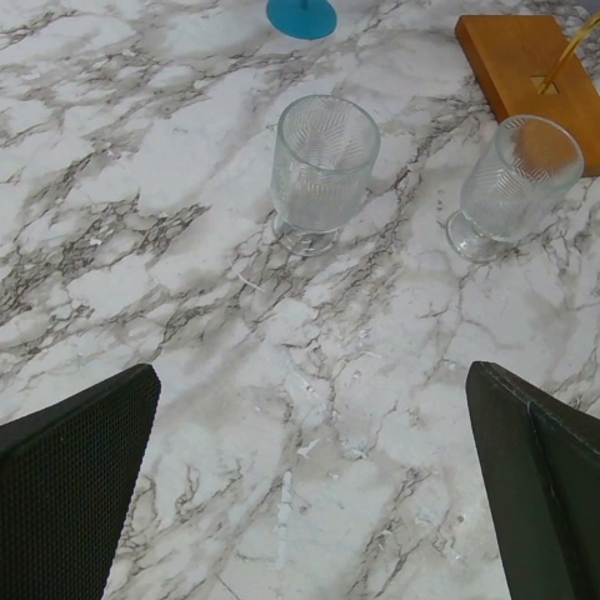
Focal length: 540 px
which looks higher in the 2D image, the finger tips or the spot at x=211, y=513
the finger tips
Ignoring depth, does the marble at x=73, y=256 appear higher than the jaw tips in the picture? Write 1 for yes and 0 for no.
1
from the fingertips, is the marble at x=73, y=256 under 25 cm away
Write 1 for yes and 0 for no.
0
